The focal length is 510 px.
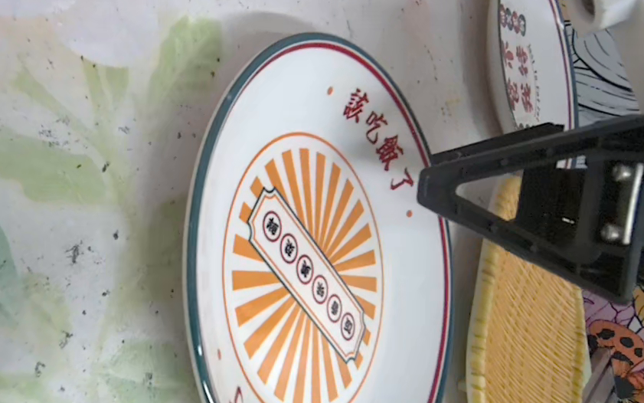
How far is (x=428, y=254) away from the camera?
12.72 inches

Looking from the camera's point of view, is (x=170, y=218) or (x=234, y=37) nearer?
(x=170, y=218)

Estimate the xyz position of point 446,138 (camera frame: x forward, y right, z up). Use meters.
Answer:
(0.403, 0.079, 0.041)

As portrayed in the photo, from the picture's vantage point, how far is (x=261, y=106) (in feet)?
0.717

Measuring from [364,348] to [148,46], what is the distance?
0.583ft

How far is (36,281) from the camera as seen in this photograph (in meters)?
0.141

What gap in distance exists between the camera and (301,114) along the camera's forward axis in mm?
246

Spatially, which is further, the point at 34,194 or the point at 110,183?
the point at 110,183

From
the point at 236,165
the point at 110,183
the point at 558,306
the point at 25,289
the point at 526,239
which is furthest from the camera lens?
the point at 558,306

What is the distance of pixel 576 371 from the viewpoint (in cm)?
50.9

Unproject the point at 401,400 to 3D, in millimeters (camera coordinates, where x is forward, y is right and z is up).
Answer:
(286, 36, -95)

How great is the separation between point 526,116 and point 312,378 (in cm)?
37.2

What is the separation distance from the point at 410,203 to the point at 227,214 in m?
0.138

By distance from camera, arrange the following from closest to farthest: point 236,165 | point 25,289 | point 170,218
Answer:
1. point 25,289
2. point 170,218
3. point 236,165

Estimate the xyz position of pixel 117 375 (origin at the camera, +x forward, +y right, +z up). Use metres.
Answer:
(0.162, -0.069, -0.055)

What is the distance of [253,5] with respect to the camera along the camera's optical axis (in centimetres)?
23.9

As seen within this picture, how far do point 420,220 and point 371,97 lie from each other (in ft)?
0.248

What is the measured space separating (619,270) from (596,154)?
43mm

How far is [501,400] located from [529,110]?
0.275 m

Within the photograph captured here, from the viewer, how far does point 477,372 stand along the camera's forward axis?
0.346m

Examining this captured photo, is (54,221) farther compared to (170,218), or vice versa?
(170,218)

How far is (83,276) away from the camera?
0.507 feet

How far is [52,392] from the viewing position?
5.59 inches
